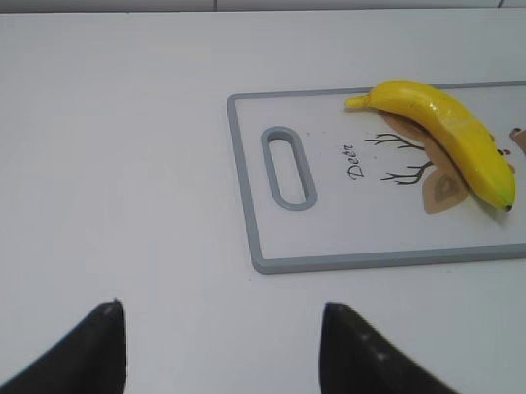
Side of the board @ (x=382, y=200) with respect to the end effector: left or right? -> Right
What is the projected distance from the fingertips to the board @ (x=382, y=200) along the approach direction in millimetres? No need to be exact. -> 313 mm
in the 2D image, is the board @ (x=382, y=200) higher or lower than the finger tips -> Higher
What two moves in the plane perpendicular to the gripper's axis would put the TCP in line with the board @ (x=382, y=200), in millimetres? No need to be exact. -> Right by 149 mm, down by 71 mm
